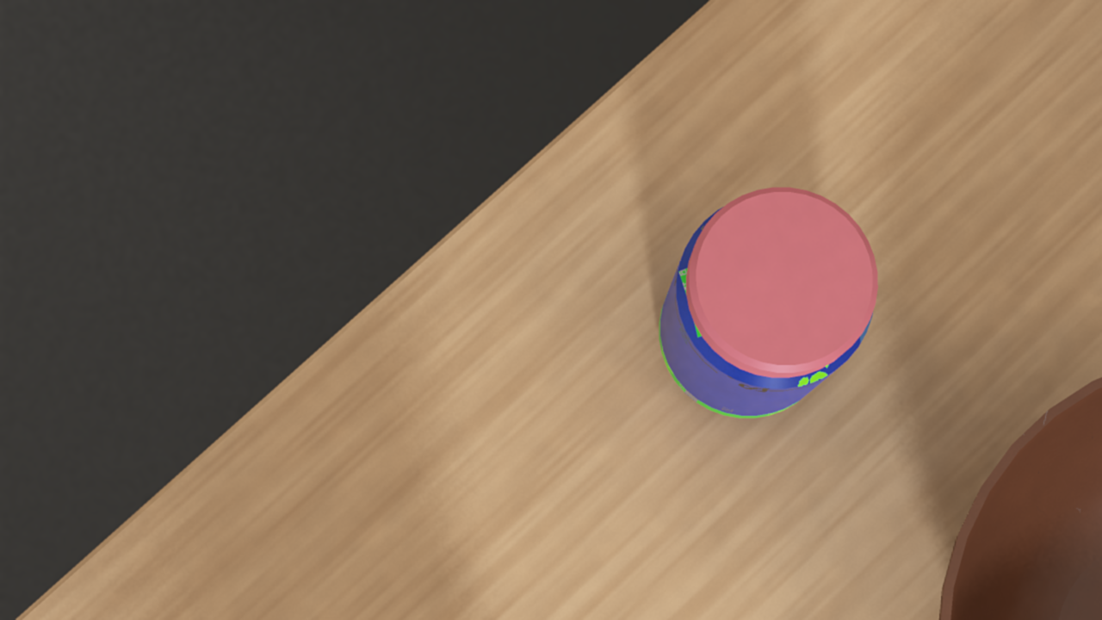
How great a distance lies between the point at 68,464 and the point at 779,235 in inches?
34.19

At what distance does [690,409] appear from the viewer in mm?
631

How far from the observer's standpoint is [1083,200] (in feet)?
2.12

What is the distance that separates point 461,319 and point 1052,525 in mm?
222

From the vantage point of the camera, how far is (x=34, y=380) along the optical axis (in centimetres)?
128.9

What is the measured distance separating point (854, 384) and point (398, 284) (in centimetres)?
17.0

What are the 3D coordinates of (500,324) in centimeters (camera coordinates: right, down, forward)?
(-1.8, 0.5, 63.6)

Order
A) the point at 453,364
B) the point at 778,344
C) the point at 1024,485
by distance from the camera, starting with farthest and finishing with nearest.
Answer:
the point at 453,364 → the point at 1024,485 → the point at 778,344

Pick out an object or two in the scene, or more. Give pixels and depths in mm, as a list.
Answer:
- jar (767, 301): 528 mm

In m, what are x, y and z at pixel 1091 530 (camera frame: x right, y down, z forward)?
(0.191, 0.078, 0.618)

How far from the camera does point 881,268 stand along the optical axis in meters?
0.64

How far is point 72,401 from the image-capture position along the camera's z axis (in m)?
1.29

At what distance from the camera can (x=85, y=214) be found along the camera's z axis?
131.1cm

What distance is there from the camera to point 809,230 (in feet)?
1.75

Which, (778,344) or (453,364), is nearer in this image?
(778,344)

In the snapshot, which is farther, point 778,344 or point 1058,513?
point 1058,513

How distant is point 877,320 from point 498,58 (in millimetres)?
741

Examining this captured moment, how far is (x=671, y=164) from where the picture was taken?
647mm
